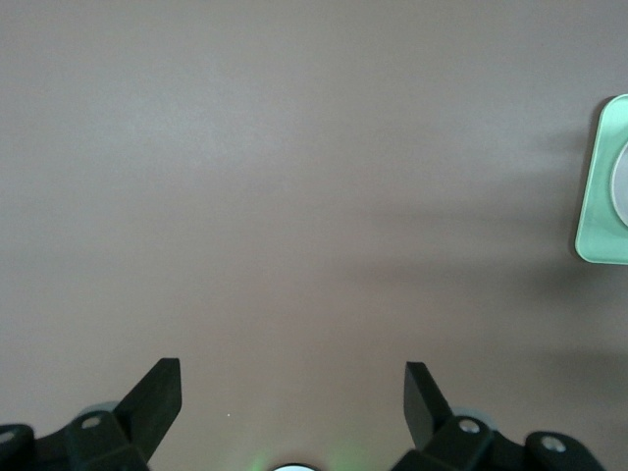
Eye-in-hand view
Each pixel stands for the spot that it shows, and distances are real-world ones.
point [415, 59] to point [441, 419] dist:
58 cm
point [441, 419] depth (from camera):
11 cm
the tray located at [600, 186] depth estimate:
61 cm
point [199, 117] distance from viewpoint:
59 cm
measured depth of point [515, 40]:
57 cm
Euclidean the tray located at [600, 186]–point [516, 183]:
13 cm
point [415, 59] distance to camera:
58 cm
